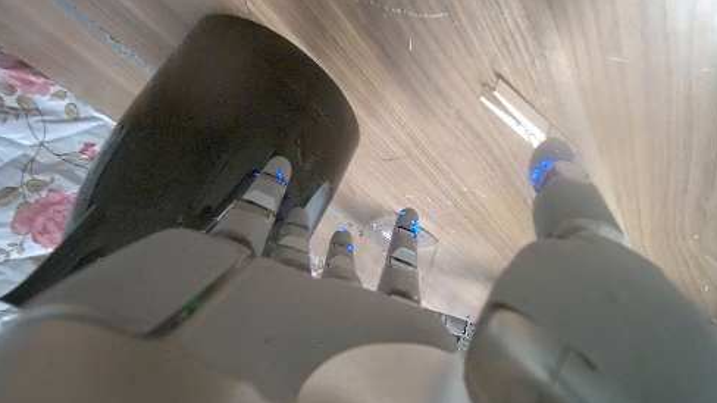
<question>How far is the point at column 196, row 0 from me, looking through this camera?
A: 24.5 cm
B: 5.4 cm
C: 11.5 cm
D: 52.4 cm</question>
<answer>A</answer>
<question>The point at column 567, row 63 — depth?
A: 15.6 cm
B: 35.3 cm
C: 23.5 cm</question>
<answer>A</answer>
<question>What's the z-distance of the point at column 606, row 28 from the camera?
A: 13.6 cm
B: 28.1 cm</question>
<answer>A</answer>
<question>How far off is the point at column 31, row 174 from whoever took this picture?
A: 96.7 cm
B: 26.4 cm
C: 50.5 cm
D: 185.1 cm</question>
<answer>C</answer>
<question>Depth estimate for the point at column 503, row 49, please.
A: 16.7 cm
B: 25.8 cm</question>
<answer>A</answer>
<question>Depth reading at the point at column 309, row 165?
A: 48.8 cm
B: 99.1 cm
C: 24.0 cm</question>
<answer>C</answer>
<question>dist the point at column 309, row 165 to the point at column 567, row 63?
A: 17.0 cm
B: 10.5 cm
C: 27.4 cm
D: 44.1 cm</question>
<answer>A</answer>
